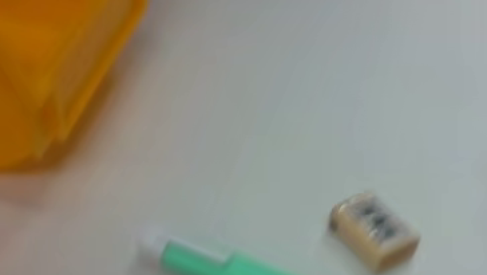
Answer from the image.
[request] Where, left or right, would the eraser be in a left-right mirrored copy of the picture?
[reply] left
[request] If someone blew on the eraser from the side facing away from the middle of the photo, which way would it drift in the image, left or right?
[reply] left
